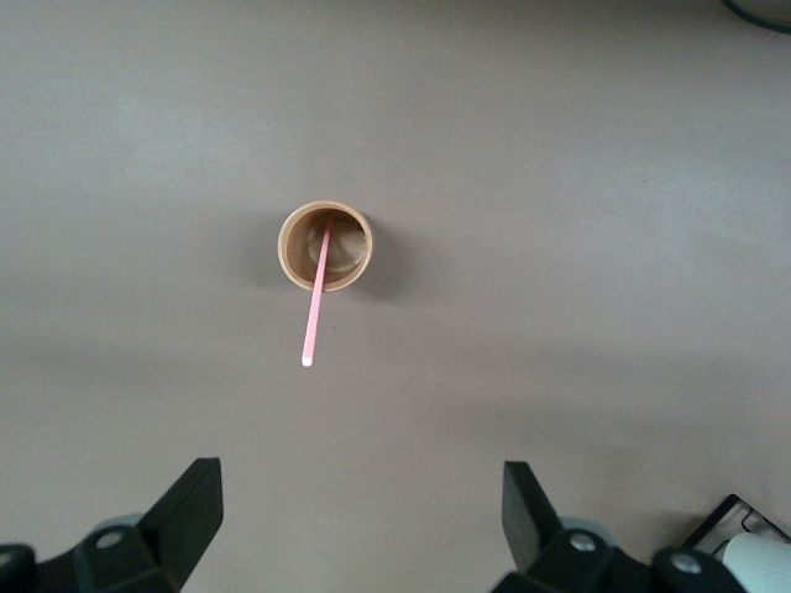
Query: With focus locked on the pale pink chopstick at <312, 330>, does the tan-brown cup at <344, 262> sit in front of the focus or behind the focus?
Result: behind the focus
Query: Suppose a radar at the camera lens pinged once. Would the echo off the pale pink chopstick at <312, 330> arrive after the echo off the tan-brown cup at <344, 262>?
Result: no
